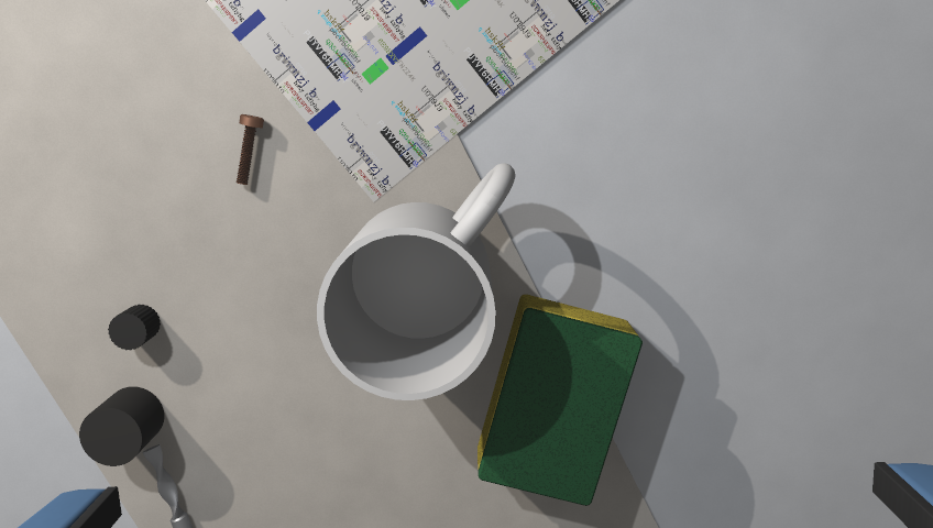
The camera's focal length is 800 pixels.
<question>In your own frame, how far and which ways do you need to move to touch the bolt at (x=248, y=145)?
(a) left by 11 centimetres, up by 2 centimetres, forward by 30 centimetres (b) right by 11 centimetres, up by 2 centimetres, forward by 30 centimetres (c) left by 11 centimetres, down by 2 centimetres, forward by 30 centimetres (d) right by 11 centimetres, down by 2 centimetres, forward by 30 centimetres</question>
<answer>(a) left by 11 centimetres, up by 2 centimetres, forward by 30 centimetres</answer>
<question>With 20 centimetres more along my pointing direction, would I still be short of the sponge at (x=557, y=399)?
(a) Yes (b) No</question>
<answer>(a) Yes</answer>
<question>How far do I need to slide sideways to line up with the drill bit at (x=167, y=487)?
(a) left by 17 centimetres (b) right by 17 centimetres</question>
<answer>(a) left by 17 centimetres</answer>
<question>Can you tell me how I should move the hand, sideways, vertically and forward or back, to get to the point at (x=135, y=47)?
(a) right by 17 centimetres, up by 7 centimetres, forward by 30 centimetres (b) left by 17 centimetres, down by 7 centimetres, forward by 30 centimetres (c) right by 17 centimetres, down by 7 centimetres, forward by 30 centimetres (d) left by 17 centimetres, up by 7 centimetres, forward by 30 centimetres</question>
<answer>(d) left by 17 centimetres, up by 7 centimetres, forward by 30 centimetres</answer>
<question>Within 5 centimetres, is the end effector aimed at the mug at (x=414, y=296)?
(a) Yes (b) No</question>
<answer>(b) No</answer>
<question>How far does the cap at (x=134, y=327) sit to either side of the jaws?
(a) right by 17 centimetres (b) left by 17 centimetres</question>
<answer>(b) left by 17 centimetres</answer>
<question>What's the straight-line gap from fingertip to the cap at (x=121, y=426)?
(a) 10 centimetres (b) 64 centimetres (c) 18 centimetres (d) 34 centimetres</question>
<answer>(d) 34 centimetres</answer>
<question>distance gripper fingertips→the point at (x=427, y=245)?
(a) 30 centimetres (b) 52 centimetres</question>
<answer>(a) 30 centimetres</answer>
